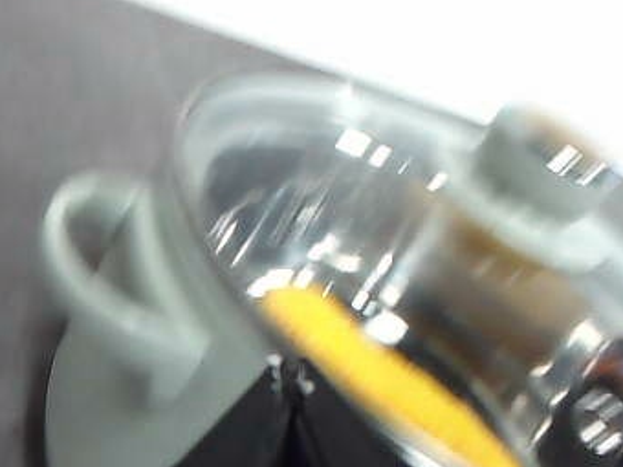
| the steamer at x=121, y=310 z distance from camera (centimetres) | 22.3 |
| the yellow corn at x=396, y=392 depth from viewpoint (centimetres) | 31.1 |
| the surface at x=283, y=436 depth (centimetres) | 10.8 |
